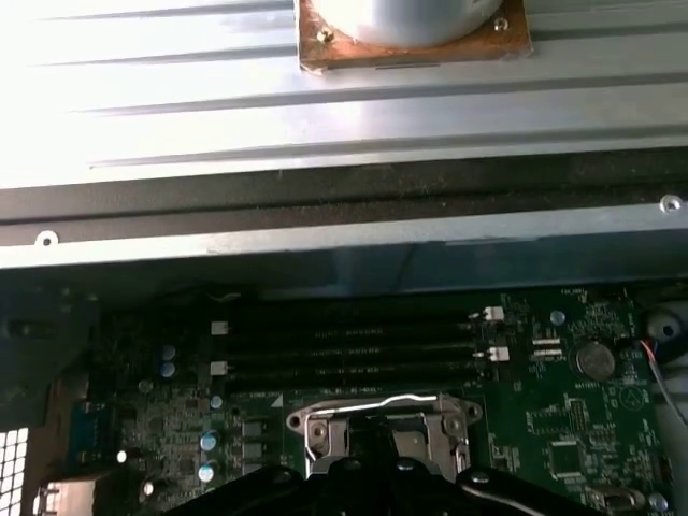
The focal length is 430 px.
Along the camera's viewing axis, the spot at pixel (248, 72) is 0.300 metres out.
In camera coordinates, the spot at pixel (588, 138) has a depth of 0.281 metres.
The depth of the spot at pixel (515, 134) is 0.283 metres.
From the look of it, the spot at pixel (54, 237) is 0.093 metres from the camera.
